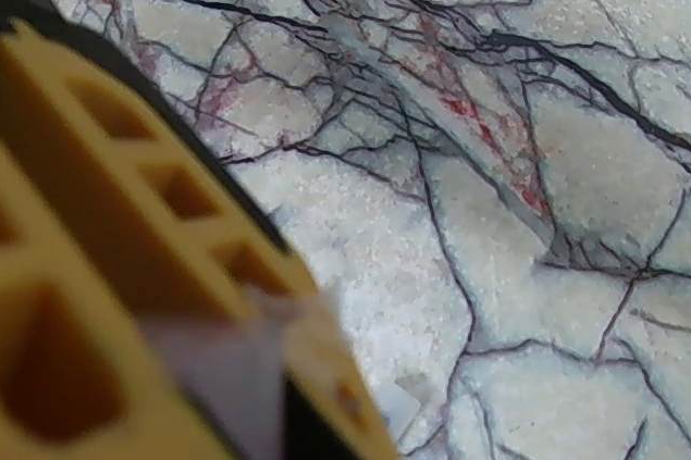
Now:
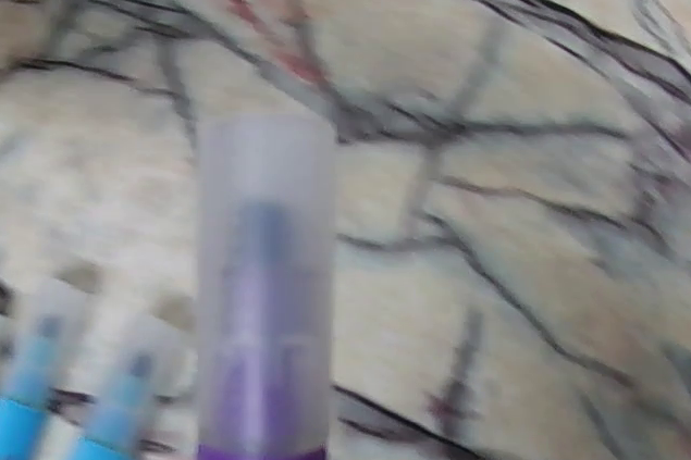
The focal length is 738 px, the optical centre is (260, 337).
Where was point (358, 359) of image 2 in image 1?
[551, 445]
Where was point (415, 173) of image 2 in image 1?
[613, 303]
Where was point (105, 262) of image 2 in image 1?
[357, 334]
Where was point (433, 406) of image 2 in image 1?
out of view
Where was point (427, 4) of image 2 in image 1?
[636, 159]
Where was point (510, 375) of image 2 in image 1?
out of view
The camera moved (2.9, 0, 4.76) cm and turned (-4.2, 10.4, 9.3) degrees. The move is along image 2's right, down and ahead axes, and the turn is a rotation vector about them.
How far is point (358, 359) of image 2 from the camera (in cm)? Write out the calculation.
In image 1: (551, 445)
Lens distortion: too large to triangulate
Estimated depth ≈ 18.1 cm
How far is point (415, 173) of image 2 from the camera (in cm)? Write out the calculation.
In image 1: (613, 303)
Lens distortion: too large to triangulate
Estimated depth ≈ 18.8 cm
